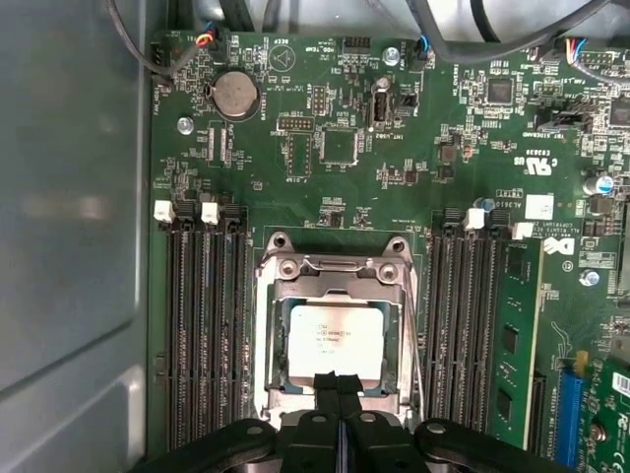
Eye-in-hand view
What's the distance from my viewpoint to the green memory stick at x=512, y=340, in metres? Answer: 0.170 metres
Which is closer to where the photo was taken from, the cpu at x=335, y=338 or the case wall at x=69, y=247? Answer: the case wall
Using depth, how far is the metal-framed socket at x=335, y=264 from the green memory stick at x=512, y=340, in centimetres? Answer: 8.5 centimetres
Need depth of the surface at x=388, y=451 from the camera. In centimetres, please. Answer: 9.4 centimetres
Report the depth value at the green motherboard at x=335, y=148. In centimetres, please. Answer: 18.5 centimetres
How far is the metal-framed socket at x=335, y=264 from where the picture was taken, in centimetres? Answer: 18.3 centimetres
